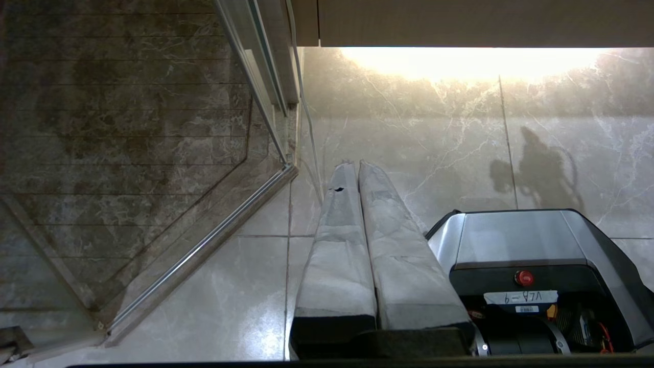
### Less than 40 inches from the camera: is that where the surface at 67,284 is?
yep

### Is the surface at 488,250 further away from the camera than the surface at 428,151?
nope

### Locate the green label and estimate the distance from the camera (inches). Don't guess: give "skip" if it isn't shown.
skip

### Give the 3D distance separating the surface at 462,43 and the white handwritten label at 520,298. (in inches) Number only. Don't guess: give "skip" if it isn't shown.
19.4

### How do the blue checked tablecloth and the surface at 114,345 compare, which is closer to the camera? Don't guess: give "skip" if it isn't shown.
skip

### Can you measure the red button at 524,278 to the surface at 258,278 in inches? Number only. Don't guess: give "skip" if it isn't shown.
20.6

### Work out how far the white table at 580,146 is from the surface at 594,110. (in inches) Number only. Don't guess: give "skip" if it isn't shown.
skip

